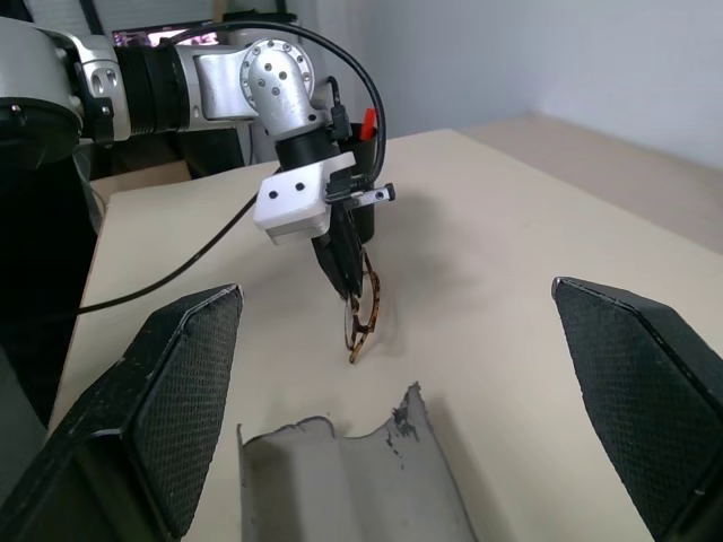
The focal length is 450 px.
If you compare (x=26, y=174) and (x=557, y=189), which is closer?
(x=26, y=174)

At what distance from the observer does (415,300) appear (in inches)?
15.72

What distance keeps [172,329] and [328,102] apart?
1.009ft

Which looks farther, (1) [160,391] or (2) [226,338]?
(2) [226,338]

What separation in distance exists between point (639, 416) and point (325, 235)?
0.886ft

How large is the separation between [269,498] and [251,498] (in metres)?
0.011

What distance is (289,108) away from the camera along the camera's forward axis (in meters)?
0.321

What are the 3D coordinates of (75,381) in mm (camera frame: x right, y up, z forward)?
(-223, -85, 350)

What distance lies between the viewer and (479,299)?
39.5 centimetres

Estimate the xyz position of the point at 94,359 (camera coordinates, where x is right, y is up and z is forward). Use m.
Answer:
(-0.218, -0.071, 0.368)

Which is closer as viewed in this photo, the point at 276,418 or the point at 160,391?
the point at 160,391

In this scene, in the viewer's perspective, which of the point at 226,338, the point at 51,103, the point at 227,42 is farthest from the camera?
the point at 227,42

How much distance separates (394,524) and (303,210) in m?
0.192

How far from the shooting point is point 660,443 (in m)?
0.066

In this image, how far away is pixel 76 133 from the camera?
10.81 inches

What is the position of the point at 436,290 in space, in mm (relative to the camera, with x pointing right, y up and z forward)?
(72, -16, 411)

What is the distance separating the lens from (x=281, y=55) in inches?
12.38

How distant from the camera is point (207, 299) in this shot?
0.278 ft

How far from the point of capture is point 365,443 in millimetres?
281

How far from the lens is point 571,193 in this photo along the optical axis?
57.1 cm

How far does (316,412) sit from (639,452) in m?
0.254

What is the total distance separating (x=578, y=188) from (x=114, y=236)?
602 millimetres

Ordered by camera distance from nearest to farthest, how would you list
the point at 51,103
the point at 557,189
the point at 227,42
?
1. the point at 51,103
2. the point at 227,42
3. the point at 557,189
